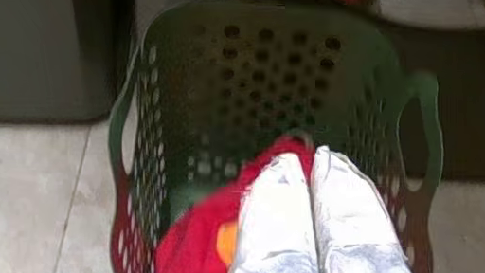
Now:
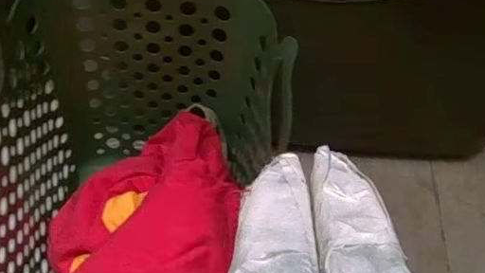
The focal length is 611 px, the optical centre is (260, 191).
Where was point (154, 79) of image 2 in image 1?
[256, 106]
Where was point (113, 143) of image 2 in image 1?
[204, 168]
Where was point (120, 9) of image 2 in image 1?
[233, 39]
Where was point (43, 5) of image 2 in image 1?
[162, 35]
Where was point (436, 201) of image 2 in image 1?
out of view
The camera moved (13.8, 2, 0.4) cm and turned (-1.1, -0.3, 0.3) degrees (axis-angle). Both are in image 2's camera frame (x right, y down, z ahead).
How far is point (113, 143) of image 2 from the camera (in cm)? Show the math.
Same point in image 1: (204, 168)
Lens distortion: small
Without the rotation = (204, 168) rotated by (1.1, 0.3, -0.3) degrees = (207, 157)
Disparity in x = 207 - 113 = 94 px
Pixels from centre = 207 - 260 = -53 px
Depth = (focal length * move right - pixels from centre * move ahead) / disparity = (611 * 13.8 - (-53) * 0.4) / 94 = (8431.8 - (-21.2)) / 94 = 8453 / 94 = 89.9 cm
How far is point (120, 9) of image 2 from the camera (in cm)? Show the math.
Same point in image 1: (233, 39)
Lens distortion: small
Without the rotation = (233, 39) rotated by (1.1, 0.3, -0.3) degrees = (235, 27)
Disparity in x = 235 - 120 = 115 px
Pixels from centre = 235 - 260 = -25 px
Depth = (focal length * move right - pixels from centre * move ahead) / disparity = (611 * 13.8 - (-25) * 0.4) / 115 = (8431.8 - (-10)) / 115 = 8441.8 / 115 = 73.4 cm
